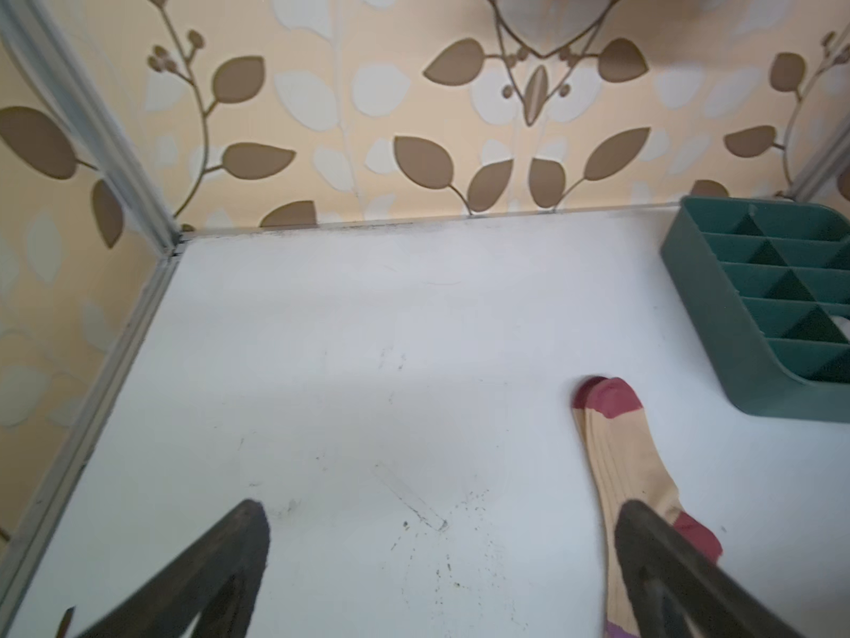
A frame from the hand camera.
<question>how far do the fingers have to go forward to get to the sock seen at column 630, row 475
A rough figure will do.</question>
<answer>19 cm</answer>
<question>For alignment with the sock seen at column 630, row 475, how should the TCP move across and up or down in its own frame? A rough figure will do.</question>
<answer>19 cm to the right; 21 cm down</answer>
